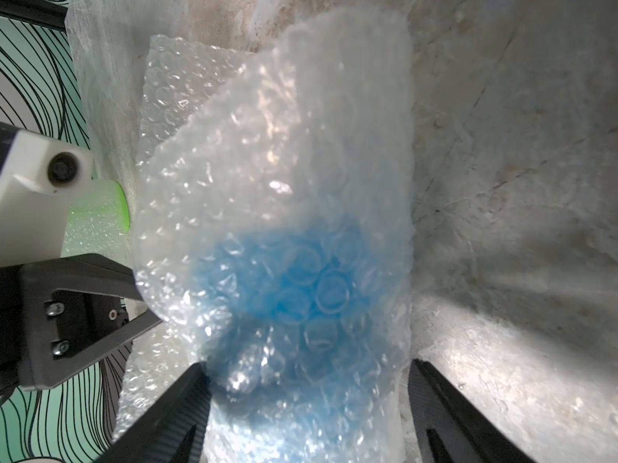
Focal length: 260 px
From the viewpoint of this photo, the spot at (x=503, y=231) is 3.8in away.
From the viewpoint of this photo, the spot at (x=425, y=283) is 4.6in away.
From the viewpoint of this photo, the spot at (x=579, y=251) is 3.3in away.
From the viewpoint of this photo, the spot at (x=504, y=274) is 3.8in away.
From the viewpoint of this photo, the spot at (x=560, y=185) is 3.3in away.
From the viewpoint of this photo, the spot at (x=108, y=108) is 14.8in away.
